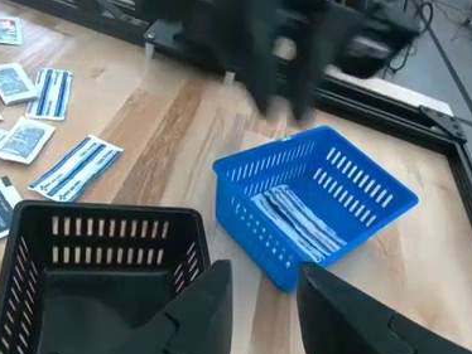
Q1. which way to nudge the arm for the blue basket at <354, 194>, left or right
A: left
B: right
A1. B: right

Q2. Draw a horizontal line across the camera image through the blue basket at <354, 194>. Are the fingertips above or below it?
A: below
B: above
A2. A: below

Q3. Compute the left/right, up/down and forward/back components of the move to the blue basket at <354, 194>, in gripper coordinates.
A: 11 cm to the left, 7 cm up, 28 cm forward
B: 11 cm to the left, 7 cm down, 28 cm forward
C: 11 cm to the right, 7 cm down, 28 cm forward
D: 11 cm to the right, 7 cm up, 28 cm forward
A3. C: 11 cm to the right, 7 cm down, 28 cm forward

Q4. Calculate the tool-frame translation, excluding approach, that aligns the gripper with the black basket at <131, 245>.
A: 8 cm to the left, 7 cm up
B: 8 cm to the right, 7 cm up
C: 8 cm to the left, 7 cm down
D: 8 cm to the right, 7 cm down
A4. C: 8 cm to the left, 7 cm down

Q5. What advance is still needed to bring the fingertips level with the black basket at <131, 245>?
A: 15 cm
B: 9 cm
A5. A: 15 cm

